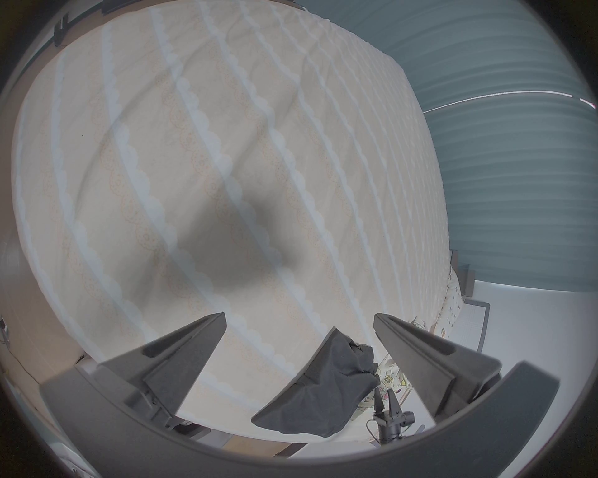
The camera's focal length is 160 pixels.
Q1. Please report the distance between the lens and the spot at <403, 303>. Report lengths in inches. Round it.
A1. 16in.

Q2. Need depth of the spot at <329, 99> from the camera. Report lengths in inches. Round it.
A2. 9in.

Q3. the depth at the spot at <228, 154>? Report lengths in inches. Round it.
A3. 6in.

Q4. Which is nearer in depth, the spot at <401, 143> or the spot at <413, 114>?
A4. The spot at <401, 143>.

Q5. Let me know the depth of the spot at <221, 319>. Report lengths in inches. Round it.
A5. 3in.

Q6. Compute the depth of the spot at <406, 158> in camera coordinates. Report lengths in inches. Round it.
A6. 15in.

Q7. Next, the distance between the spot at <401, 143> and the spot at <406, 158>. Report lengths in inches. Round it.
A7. 2in.

